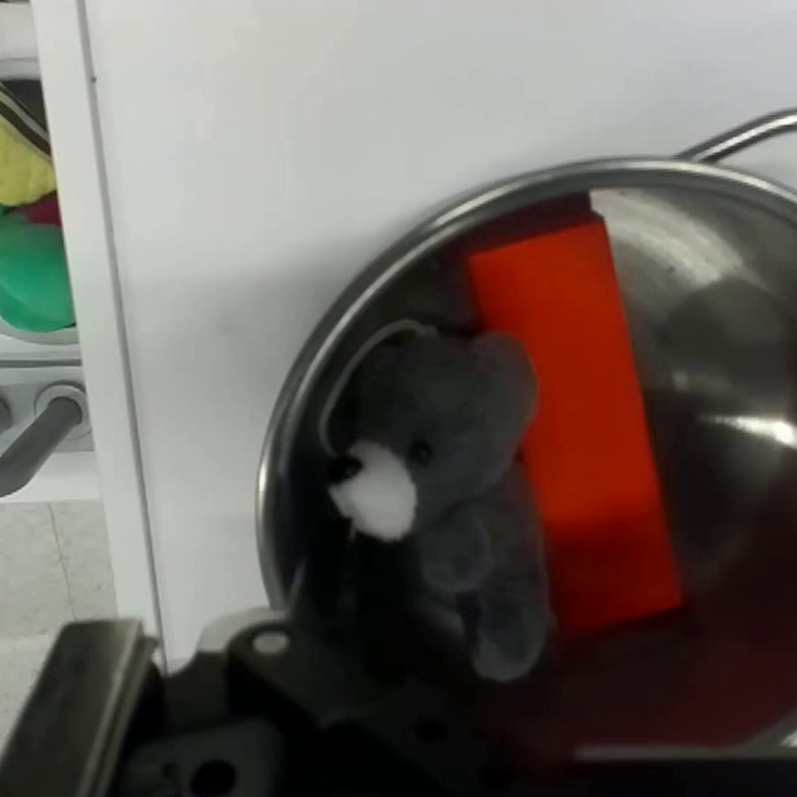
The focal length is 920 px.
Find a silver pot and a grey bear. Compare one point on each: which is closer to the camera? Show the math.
Silver pot: at (788, 355), depth ≈ 18.0 cm
Grey bear: at (431, 493), depth ≈ 15.9 cm
Depths: 15.9 < 18.0
Closer: grey bear
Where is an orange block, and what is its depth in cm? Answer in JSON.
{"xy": [537, 265], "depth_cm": 17.0}
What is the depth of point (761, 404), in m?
0.189
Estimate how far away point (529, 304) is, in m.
0.172
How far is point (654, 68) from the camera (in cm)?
18.6
